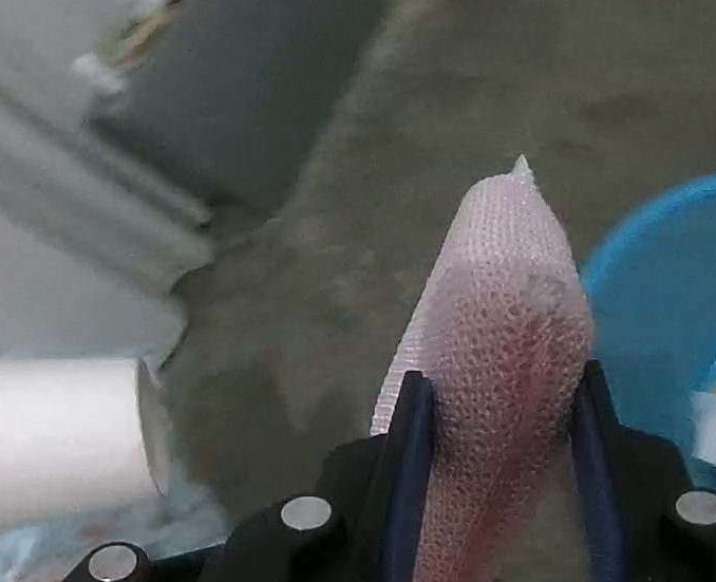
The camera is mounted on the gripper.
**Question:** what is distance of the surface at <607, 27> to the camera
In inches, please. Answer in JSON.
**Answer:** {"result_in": 33.9}

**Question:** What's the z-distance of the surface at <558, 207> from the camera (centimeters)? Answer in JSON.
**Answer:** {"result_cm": 78.9}

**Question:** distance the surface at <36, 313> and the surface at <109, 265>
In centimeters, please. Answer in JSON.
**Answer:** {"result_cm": 19.4}

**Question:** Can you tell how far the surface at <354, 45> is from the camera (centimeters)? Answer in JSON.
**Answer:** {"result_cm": 132.4}

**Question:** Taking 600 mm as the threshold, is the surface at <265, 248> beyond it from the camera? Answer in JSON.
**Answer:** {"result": true}

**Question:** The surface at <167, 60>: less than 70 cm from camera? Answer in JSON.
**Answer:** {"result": false}

